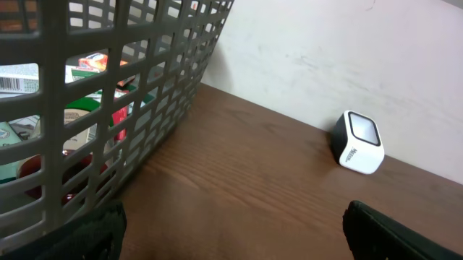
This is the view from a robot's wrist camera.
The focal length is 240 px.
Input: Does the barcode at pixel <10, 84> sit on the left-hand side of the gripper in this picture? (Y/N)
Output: Y
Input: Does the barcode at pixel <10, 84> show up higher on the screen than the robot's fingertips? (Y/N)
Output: Y.
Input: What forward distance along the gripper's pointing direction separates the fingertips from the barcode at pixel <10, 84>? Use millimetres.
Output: Approx. 202 mm.
